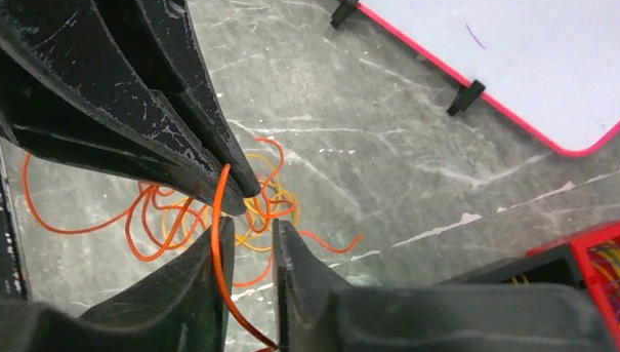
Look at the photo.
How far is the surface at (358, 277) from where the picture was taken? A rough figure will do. 43 centimetres
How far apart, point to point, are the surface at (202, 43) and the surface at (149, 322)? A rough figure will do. 42 centimetres
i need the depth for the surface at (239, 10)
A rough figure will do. 46 centimetres
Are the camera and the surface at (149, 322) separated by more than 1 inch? Yes
